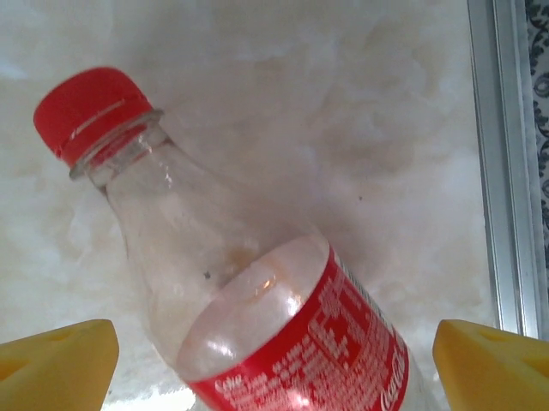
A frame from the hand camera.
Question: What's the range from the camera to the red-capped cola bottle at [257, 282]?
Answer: Looks like 9.1 centimeters.

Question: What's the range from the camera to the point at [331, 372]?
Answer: Looks like 8.8 centimeters.

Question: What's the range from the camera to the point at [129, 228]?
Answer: Looks like 13.5 centimeters.

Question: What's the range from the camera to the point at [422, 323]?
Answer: Looks like 15.8 centimeters.

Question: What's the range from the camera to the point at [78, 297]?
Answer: Looks like 13.8 centimeters.

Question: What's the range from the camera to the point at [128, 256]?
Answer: Looks like 13.7 centimeters.

